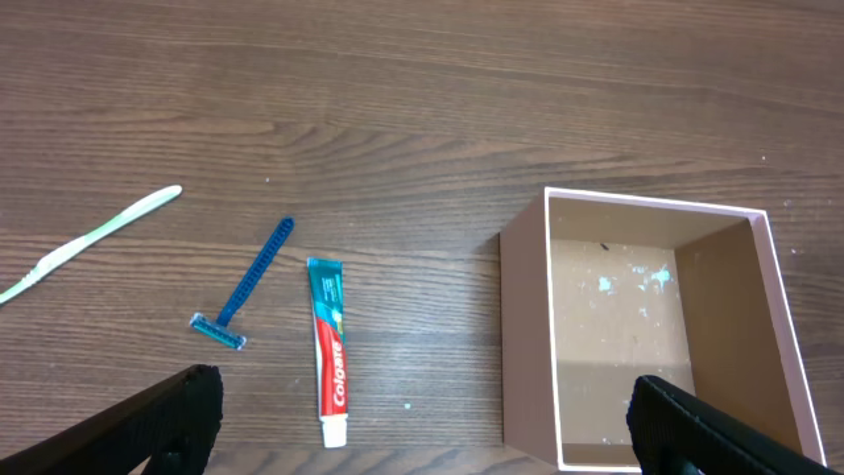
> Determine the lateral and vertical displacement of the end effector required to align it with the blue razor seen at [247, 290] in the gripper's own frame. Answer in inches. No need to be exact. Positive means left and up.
(6, -5)
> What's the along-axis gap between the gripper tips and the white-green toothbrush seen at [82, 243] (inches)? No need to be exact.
9
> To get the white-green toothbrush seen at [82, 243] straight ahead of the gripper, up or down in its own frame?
down
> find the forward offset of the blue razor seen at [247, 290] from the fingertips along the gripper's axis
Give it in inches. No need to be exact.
9
